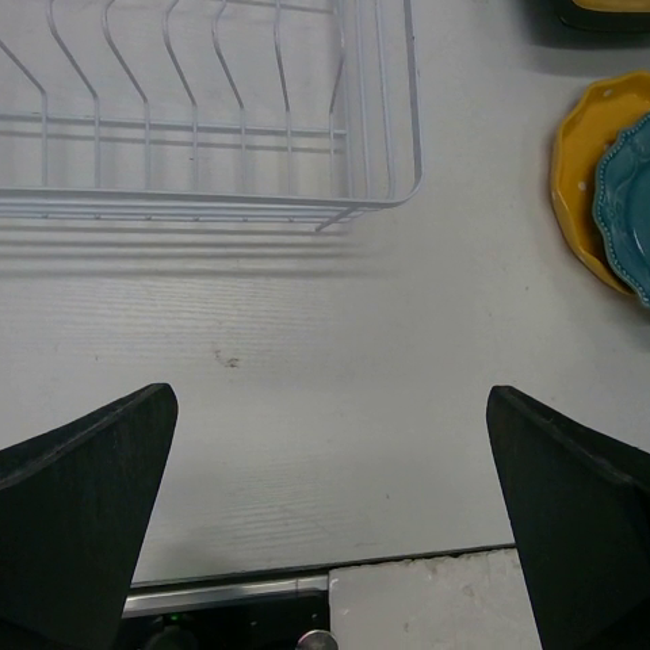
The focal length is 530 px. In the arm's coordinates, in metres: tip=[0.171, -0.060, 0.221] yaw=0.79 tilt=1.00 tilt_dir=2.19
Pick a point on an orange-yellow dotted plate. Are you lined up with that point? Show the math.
Orange-yellow dotted plate: at (614, 104)
Where the gripper would land if lowered vertically: (260, 388)
Error right in the picture ≈ 0.284 m
Error up in the picture ≈ 0.235 m
Picture right, in the arm's axes = (cos(yaw), sin(yaw)) = (cos(0.79), sin(0.79)) = (0.704, 0.710)
Picture up, in the arm's axes = (-sin(yaw), cos(yaw)) = (-0.710, 0.704)
Move = error right × picture right + error up × picture up = 0.284 × (0.704, 0.710) + 0.235 × (-0.710, 0.704) = (0.033, 0.367) m
Target = tip + move = (0.171, -0.060) + (0.033, 0.367) = (0.204, 0.307) m
Length of the move = √(0.033² + 0.367²) = 0.368 m
Lined up (within 0.02 m)? 0.368 ≥ 0.02, so no
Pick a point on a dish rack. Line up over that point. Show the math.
Dish rack: at (270, 111)
Where the gripper would land if lowered vertically: (260, 388)
Error right in the picture ≈ 0.002 m
Error up in the picture ≈ 0.194 m
Picture right, in the arm's axes = (cos(yaw), sin(yaw)) = (cos(0.79), sin(0.79)) = (0.704, 0.710)
Picture up, in the arm's axes = (-sin(yaw), cos(yaw)) = (-0.710, 0.704)
Move = error right × picture right + error up × picture up = 0.002 × (0.704, 0.710) + 0.194 × (-0.710, 0.704) = (-0.136, 0.138) m
Target = tip + move = (0.171, -0.060) + (-0.136, 0.138) = (0.035, 0.078) m
Length of the move = √((-0.136)² + 0.138²) = 0.194 m
Already lined up (within 0.02 m)? 0.194 ≥ 0.02, so no
